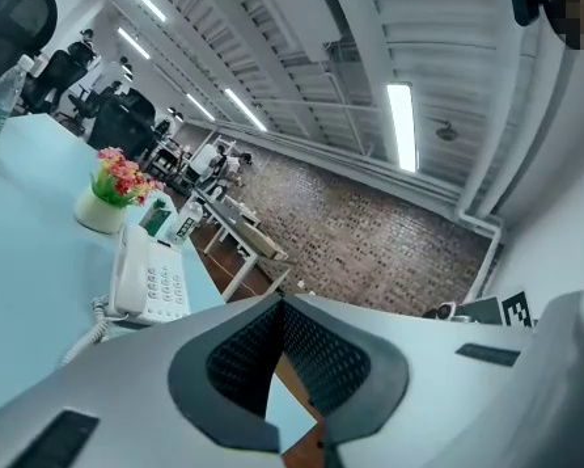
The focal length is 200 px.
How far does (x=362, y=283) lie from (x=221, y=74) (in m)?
4.651

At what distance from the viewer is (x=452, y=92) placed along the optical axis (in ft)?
4.358

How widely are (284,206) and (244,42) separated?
2919mm

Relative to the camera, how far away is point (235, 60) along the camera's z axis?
2.739 metres

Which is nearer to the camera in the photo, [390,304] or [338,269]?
[390,304]

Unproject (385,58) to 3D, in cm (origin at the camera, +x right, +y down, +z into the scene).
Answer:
(92.7, -162.2, 132.2)

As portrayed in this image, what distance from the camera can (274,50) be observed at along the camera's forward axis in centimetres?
206.7

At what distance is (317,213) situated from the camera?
3546mm

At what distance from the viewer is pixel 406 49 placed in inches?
47.49

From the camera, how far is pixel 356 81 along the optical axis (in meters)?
1.904

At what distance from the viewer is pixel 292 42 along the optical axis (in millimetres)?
1474

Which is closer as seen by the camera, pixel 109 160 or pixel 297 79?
pixel 109 160

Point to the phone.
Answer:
(151,281)

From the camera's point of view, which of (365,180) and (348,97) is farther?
(365,180)

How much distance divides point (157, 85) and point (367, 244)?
5939 mm

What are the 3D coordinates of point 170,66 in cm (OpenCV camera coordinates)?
(-305.0, -401.7, 329.6)

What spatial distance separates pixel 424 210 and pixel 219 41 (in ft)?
14.804

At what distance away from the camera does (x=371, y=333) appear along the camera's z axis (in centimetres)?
7.1
